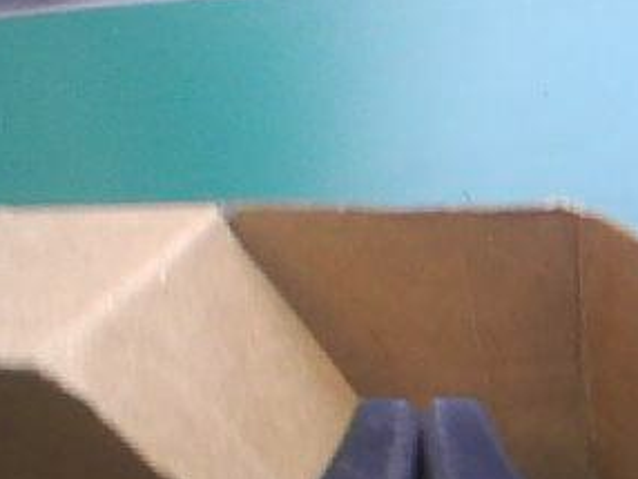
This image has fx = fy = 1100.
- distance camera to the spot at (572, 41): 60.9 cm
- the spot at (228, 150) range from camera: 60.2 cm
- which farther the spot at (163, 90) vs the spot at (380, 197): The spot at (163, 90)
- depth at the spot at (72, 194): 60.3 cm
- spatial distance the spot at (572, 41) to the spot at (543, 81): 3.9 cm
